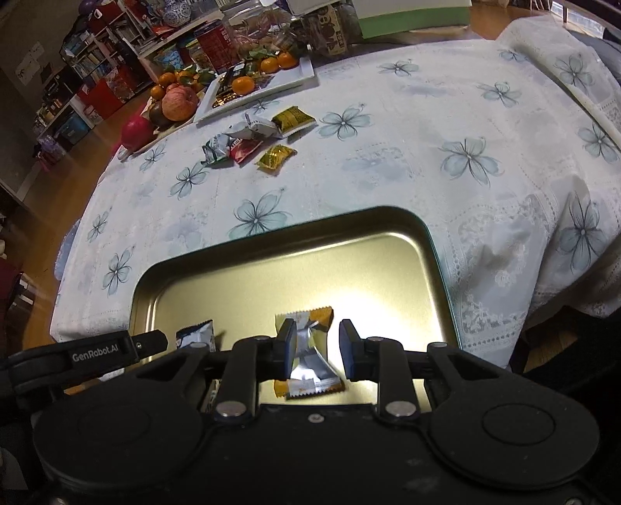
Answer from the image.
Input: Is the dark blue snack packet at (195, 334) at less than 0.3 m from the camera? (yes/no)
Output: Yes
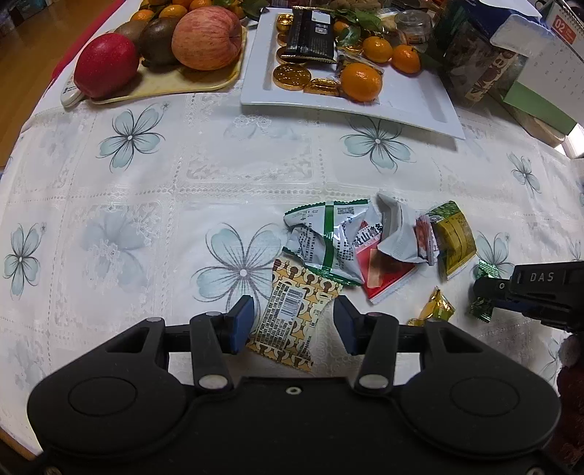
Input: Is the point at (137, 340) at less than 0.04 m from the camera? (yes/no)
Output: No
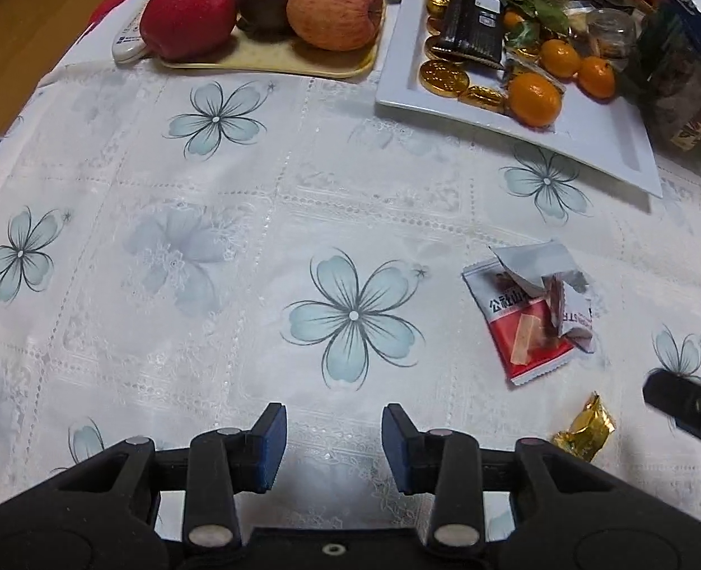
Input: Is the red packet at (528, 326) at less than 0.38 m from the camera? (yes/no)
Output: Yes
